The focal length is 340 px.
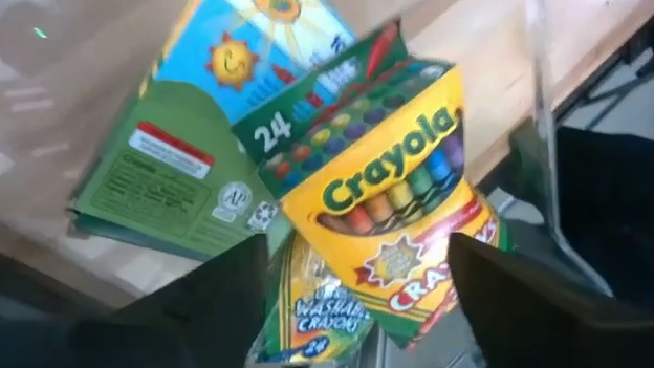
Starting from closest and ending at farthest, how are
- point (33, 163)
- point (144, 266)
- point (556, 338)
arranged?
point (556, 338) → point (33, 163) → point (144, 266)

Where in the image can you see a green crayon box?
(174,175)

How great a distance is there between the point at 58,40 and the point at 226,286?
0.10 metres

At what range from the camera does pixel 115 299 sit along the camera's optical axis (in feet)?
0.51

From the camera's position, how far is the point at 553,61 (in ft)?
0.77

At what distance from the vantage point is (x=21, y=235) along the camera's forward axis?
12.7 cm

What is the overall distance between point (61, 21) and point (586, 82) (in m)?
0.33

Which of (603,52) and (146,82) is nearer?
(146,82)

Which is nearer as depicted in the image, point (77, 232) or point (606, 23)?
point (77, 232)

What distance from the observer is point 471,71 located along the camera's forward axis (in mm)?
201

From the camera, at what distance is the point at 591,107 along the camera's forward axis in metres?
0.28

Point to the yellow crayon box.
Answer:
[383, 195]

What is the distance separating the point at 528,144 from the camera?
255mm

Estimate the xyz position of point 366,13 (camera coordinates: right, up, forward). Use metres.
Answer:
(0.018, 0.078, 0.155)

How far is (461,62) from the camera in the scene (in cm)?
19.4

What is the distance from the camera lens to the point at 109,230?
13.6 cm

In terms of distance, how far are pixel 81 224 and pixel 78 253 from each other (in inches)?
0.61

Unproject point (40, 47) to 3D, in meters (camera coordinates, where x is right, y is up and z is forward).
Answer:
(-0.091, 0.043, 0.109)

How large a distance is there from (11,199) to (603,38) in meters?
0.36
